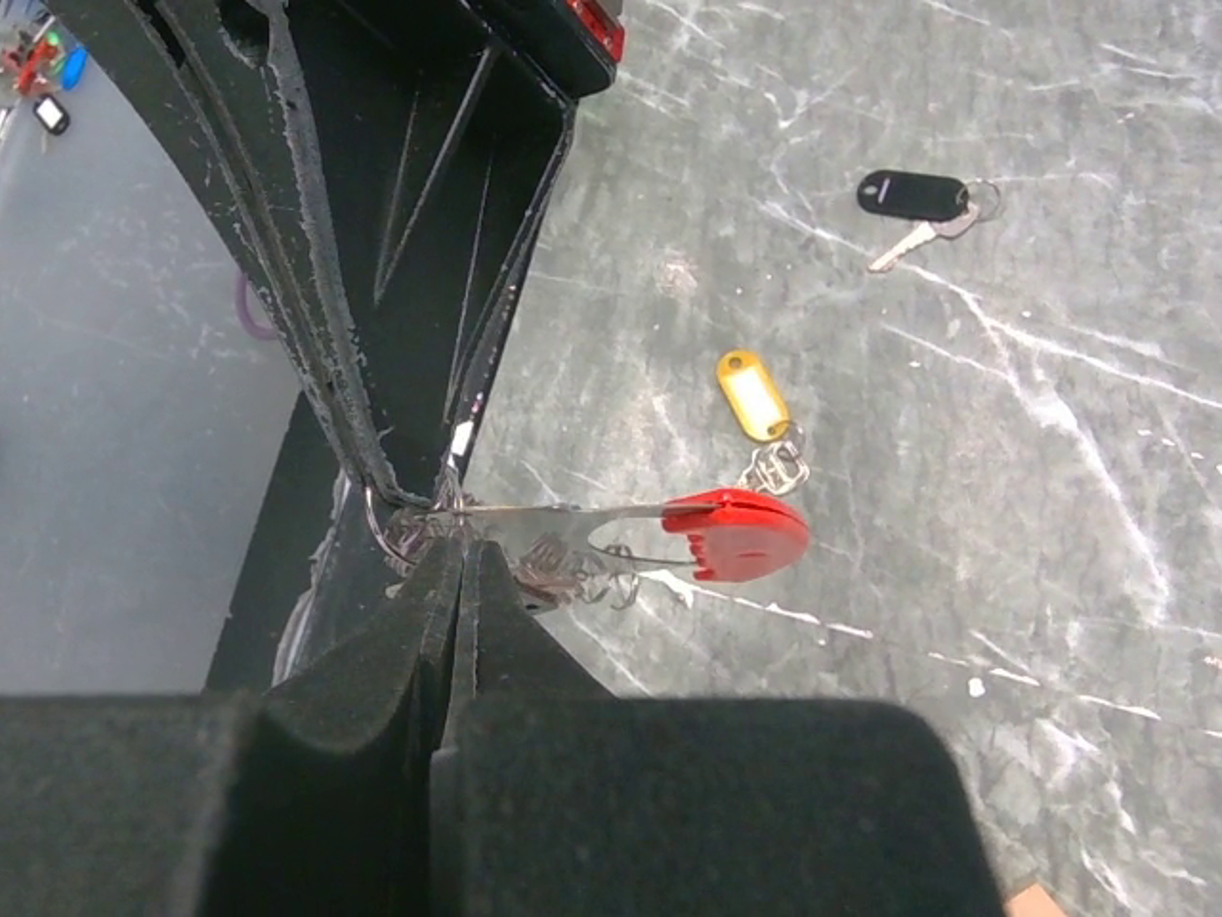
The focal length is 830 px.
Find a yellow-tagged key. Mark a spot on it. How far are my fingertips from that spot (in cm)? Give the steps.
Where the fingertips would meet: pixel (465, 559), depth ~ 14.9 cm
Yellow-tagged key: pixel (743, 377), depth ~ 40.1 cm
Forward = object depth - fingertip depth = 40.1 - 14.9 = 25.2 cm
Right of the fingertips ~ 12.5 cm
Down from the fingertips ~ -5.6 cm
Straight-line distance = sqrt(forward**2 + right**2 + down**2) = sqrt(25.2**2 + 12.5**2 + (-5.6)**2) = 28.7 cm
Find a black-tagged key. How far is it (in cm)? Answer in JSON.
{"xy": [907, 195], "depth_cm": 39.5}
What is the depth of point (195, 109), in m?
0.13
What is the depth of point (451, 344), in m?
0.15
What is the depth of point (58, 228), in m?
0.63
